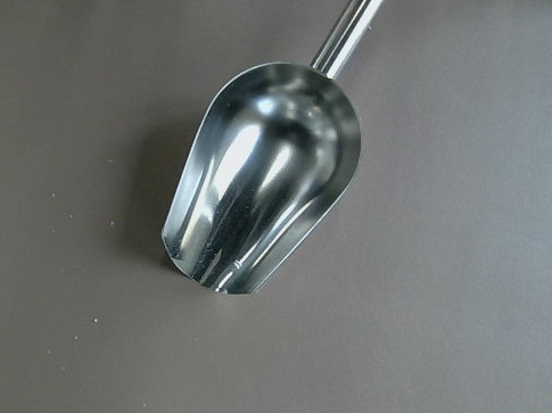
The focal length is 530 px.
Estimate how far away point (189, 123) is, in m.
0.361
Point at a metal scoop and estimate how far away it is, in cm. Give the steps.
Pixel: (276, 150)
Edge pixels: (222, 88), (360, 141)
Span in the image = √((360 − 222)² + (141 − 88)²) = 148 px
Physical span ≈ 9.0 cm
Distance = focal length × physical span / span in the image = 530 × 9.0 / 148 = 32.2 cm
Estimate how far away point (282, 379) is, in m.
0.339
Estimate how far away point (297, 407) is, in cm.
33.7
